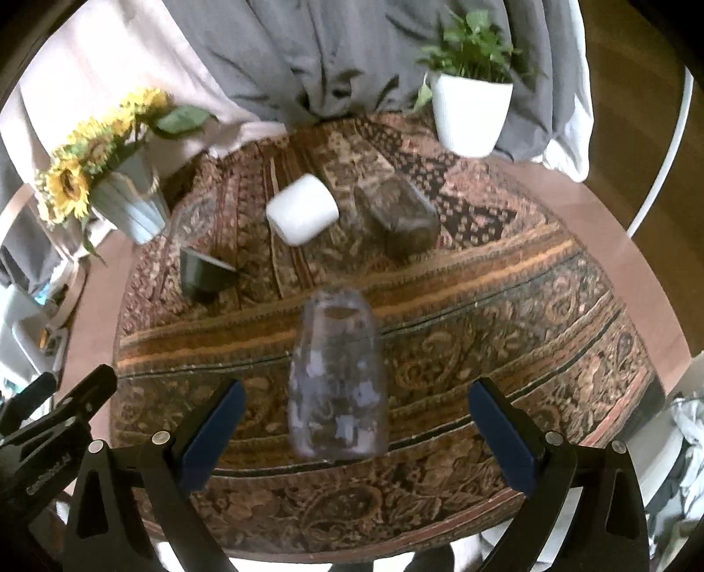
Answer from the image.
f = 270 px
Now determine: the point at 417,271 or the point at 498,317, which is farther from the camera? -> The point at 417,271.
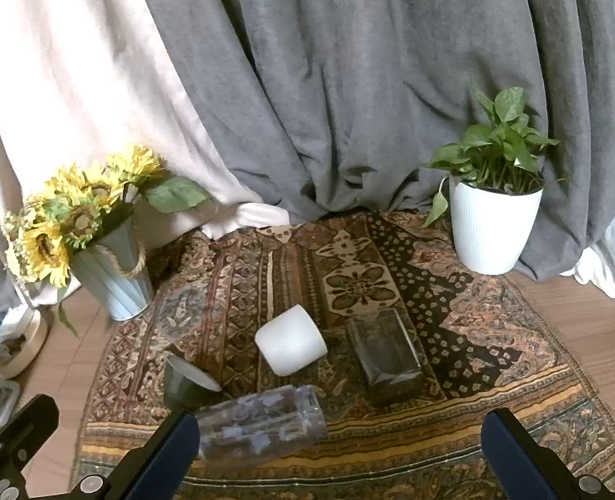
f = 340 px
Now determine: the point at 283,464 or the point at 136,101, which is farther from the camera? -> The point at 136,101.
